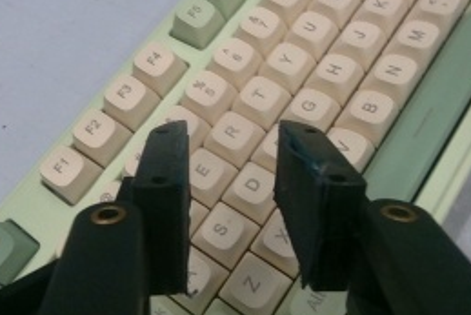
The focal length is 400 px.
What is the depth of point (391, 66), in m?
0.148
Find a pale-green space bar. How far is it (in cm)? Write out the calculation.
Location: (420, 133)
Edge pixels: (414, 93), (458, 119)
Size in pixels = √((458 − 414)² + (119 − 93)²) = 51 px
Real size ≈ 1.7 cm
Distance = focal length × real size ÷ size in pixels = 400 × 1.7 ÷ 51 = 13.3 cm
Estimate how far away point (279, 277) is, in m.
0.125
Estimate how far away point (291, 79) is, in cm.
15.4
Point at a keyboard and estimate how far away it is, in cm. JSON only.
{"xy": [380, 51], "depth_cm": 15.7}
